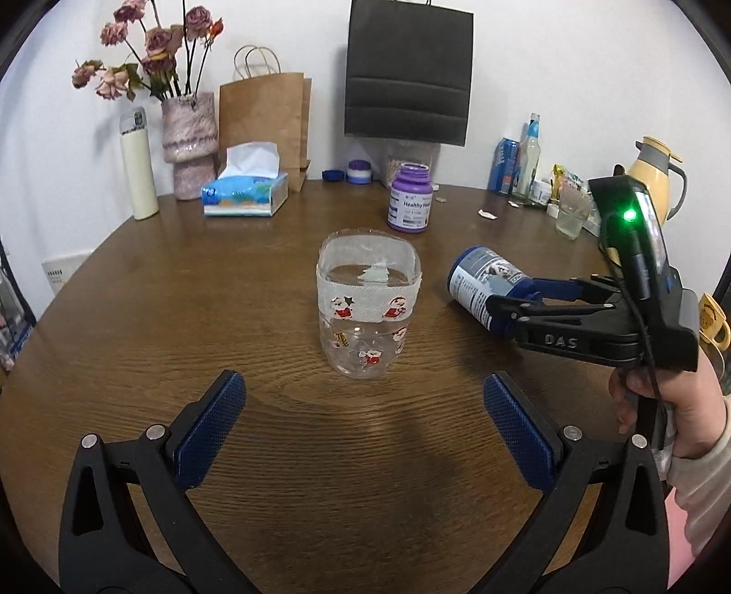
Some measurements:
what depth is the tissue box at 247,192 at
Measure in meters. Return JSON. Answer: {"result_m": 0.405}
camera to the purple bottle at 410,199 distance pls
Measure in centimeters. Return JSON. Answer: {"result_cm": 38.3}
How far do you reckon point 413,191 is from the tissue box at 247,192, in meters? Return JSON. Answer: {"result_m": 0.259}
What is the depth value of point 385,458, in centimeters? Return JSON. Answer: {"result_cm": 15.6}
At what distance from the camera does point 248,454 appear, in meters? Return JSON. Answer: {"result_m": 0.148}
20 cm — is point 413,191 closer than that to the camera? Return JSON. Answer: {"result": false}
